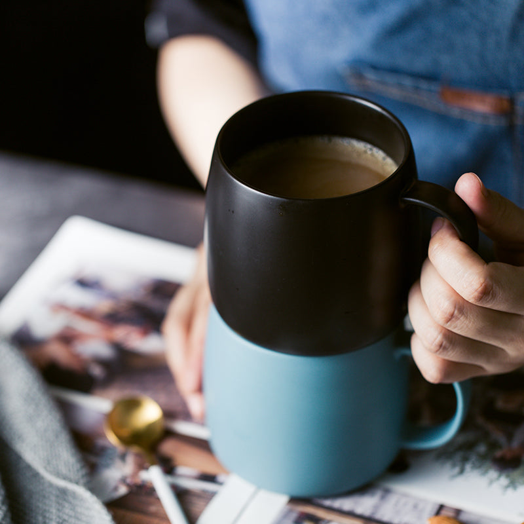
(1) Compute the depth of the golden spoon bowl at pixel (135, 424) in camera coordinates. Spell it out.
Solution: twenty inches
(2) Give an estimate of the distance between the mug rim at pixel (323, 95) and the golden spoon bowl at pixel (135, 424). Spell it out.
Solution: eight inches
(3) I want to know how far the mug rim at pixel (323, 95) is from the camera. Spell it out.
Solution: seventeen inches
